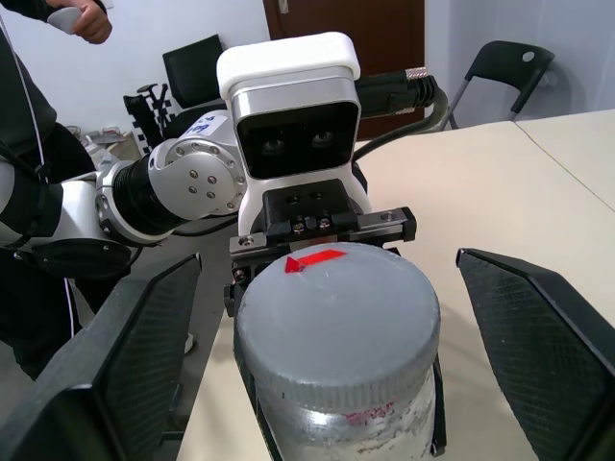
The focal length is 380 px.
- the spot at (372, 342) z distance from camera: 0.078m
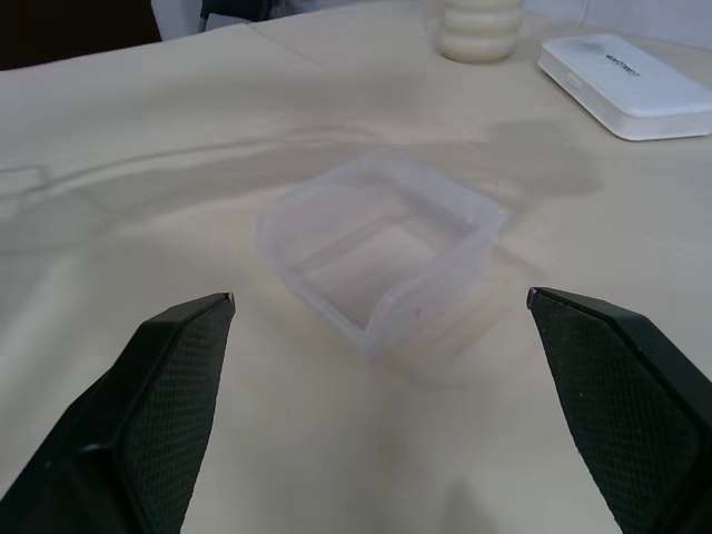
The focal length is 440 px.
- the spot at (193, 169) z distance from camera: 0.361m
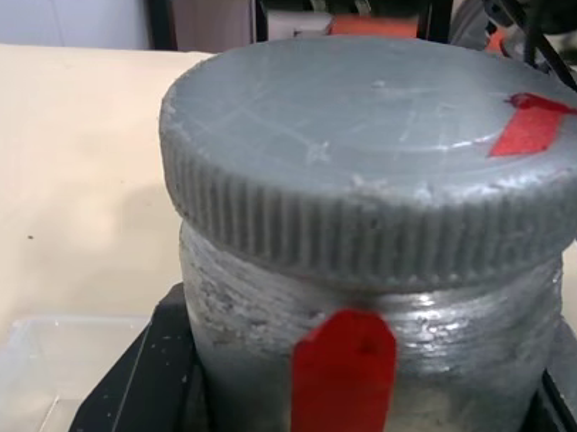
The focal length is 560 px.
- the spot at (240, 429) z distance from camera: 0.066m
